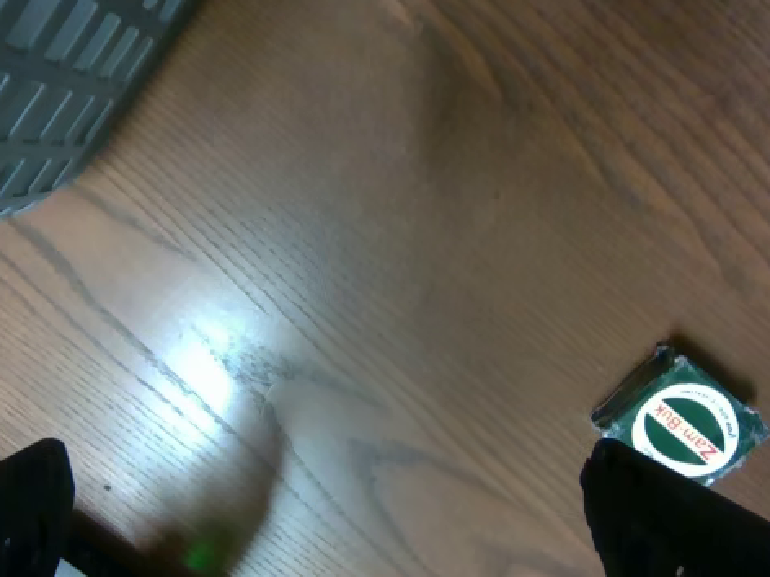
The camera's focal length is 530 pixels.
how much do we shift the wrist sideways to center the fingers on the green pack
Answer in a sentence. The left-right offset of the green pack with respect to the end effector is 19.4 cm to the right.
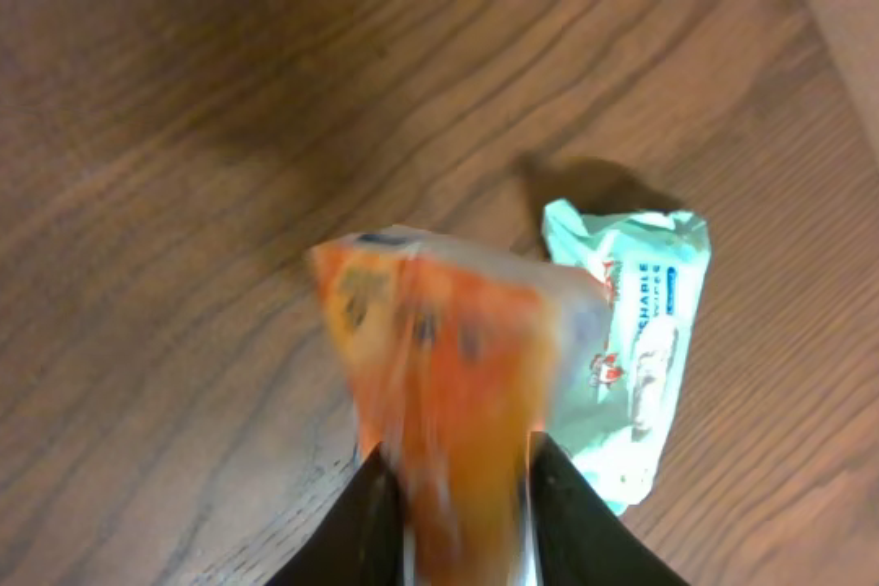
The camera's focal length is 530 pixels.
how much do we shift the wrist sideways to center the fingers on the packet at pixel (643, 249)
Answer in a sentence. The left-right offset of the packet at pixel (643, 249) with respect to the end effector is 6.5 cm to the right.
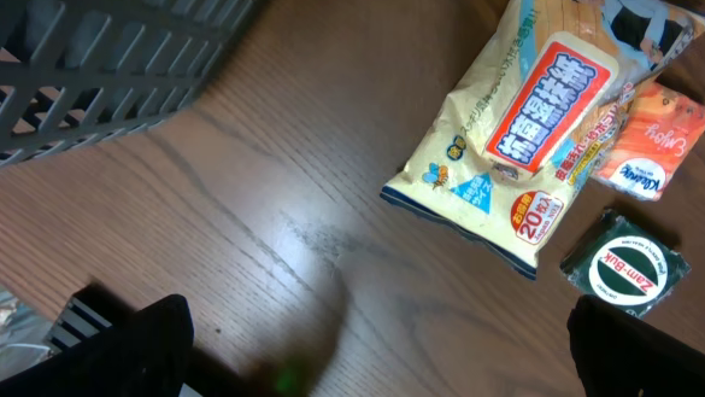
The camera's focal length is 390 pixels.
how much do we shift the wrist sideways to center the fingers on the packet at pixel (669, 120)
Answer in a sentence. The left-right offset of the packet at pixel (669, 120) with respect to the end effector is 20.1 cm to the right.
